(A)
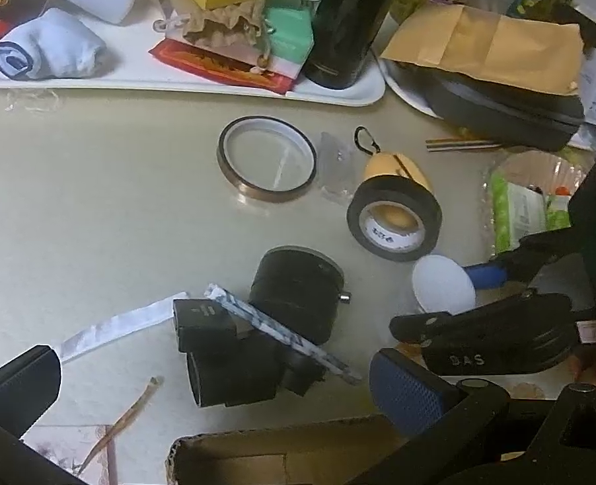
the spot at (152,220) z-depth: 351 millimetres
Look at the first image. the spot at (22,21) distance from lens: 396 millimetres
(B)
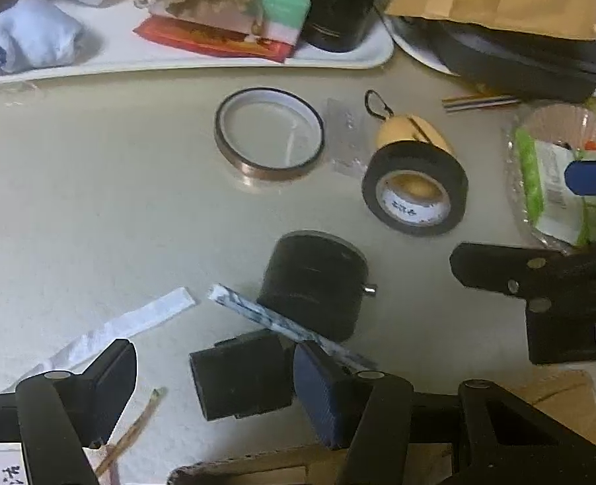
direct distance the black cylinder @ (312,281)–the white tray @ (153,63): 234 millimetres
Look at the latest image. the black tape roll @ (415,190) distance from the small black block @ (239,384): 188 millimetres
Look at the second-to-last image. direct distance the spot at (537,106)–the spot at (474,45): 96 millimetres
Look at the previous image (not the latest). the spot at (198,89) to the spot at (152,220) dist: 139 millimetres
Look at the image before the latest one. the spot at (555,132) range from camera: 495 millimetres
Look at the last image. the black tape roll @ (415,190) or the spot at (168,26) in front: the black tape roll @ (415,190)
